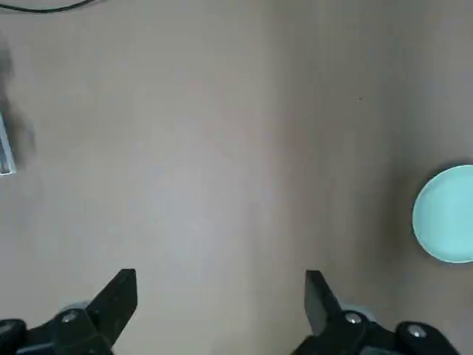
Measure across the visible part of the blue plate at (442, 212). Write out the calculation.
True size ≈ 18.4 cm
Opposite edges: (442, 171), (442, 260)
Size in the image = 260 − 171 = 89 px
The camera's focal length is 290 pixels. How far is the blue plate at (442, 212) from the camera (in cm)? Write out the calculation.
Depth = focal length × true size ÷ size in the image = 290 × 18.4 ÷ 89 = 60.0 cm
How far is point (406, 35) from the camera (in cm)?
53.8
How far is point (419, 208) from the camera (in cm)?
58.3
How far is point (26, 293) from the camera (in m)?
0.637
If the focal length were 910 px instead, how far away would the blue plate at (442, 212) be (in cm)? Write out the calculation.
Depth = focal length × true size ÷ size in the image = 910 × 18.4 ÷ 89 = 188.1 cm
